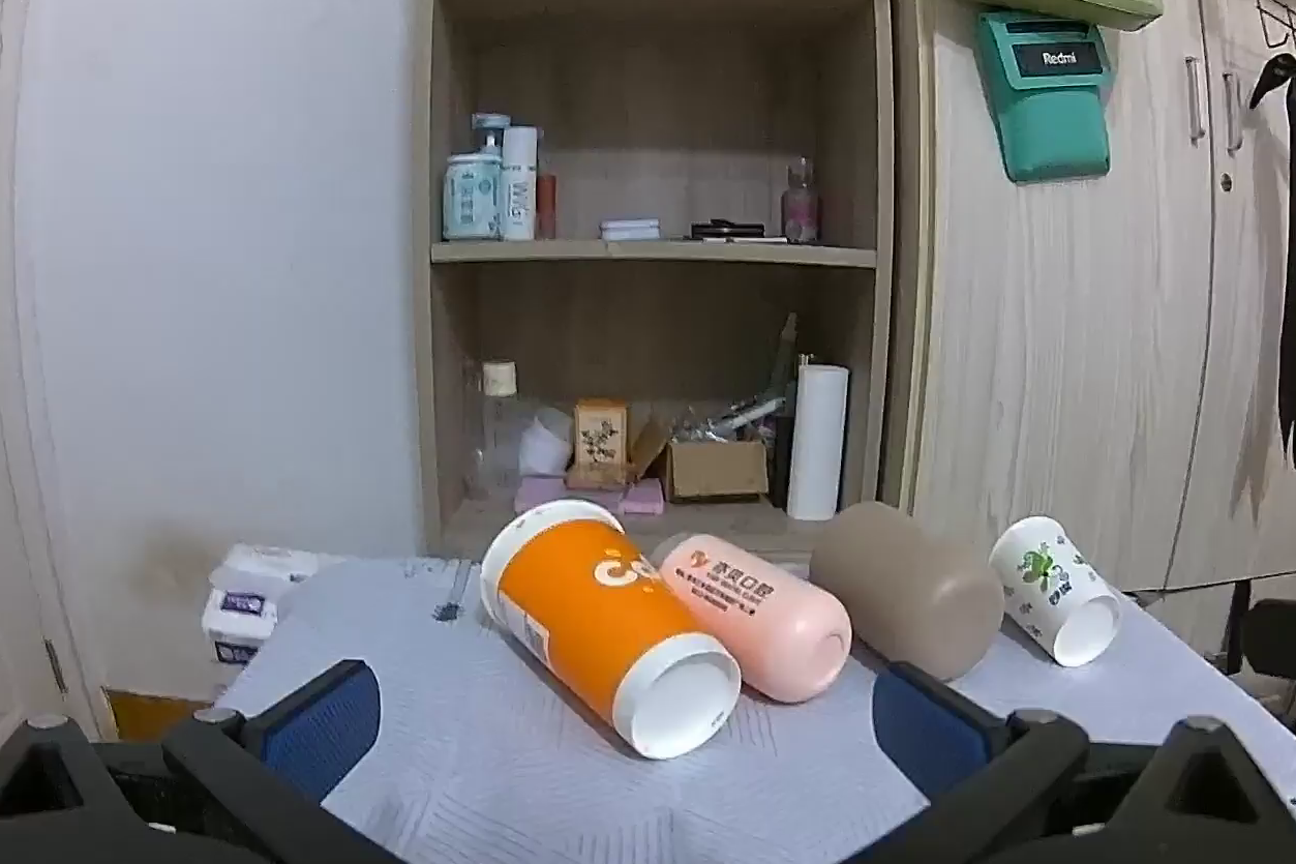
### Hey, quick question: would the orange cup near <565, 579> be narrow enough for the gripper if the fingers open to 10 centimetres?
yes

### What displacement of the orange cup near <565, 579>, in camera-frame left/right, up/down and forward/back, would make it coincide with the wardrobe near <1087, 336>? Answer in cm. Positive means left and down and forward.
(-51.6, -20.0, 32.1)

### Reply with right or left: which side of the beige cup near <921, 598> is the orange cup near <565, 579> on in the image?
left

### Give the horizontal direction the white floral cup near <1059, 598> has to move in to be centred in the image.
left

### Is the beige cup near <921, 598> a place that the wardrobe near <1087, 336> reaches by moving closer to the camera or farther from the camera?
closer

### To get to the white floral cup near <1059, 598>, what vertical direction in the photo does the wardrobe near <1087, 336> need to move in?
down

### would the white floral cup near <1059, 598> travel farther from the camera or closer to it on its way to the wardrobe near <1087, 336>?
farther

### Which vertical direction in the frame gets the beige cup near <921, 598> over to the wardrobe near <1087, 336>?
up

